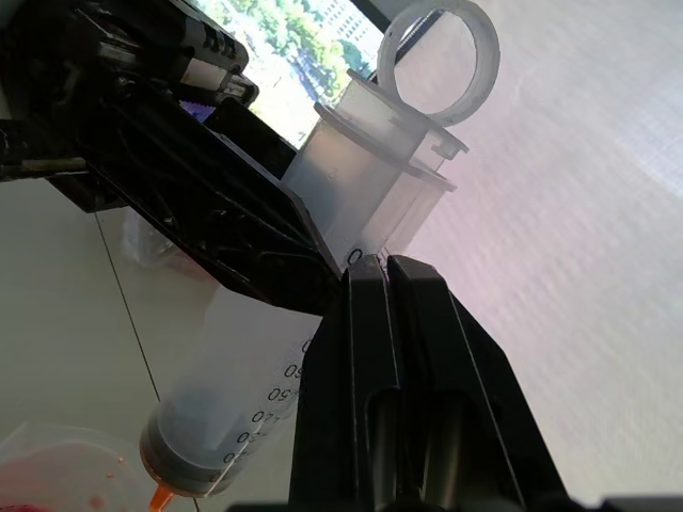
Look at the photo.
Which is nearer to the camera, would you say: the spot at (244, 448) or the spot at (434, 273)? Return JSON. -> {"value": "spot at (434, 273)"}
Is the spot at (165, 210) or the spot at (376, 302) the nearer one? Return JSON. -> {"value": "spot at (376, 302)"}
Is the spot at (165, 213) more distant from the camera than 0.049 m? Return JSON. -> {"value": true}
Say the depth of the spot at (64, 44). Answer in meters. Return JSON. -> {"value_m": 0.090}
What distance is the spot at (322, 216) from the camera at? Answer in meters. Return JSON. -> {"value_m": 0.116}
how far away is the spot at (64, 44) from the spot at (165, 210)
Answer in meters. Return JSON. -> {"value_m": 0.041}
